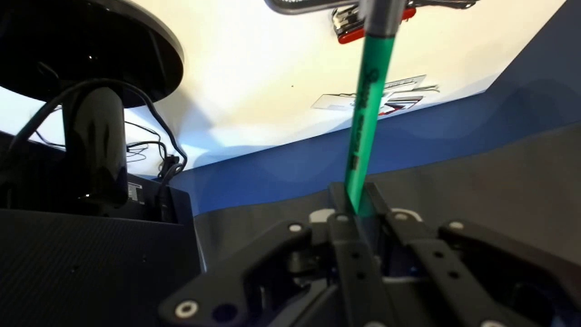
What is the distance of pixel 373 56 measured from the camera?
102 mm

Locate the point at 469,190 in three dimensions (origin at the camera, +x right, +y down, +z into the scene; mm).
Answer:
(309, 44, 585)

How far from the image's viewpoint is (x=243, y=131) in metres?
0.642

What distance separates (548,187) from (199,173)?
690 mm

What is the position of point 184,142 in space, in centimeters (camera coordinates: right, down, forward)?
(-20.9, -4.5, 63.8)

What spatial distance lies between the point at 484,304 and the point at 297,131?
2.086ft

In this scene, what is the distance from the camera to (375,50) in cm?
10.1

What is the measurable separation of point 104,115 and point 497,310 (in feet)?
1.116

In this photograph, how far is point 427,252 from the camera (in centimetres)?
9.7

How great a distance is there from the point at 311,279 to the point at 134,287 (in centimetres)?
24.1

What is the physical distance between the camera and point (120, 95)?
0.361 m

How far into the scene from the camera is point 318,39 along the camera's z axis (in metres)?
0.403

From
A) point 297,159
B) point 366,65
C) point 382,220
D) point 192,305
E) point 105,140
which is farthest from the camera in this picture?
point 297,159

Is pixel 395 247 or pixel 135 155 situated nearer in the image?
pixel 395 247

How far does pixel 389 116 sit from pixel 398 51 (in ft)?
0.880

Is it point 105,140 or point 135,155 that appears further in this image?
point 135,155

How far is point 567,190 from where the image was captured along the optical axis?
528mm

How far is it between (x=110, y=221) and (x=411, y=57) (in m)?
0.446

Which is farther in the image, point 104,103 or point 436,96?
point 436,96

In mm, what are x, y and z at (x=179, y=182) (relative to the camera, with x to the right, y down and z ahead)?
(-275, 39, 803)

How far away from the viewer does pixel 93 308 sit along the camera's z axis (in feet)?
0.813

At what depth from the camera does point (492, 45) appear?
0.510 metres

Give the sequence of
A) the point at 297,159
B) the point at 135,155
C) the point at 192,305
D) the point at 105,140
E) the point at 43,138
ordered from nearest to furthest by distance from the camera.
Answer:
the point at 192,305 < the point at 105,140 < the point at 43,138 < the point at 135,155 < the point at 297,159
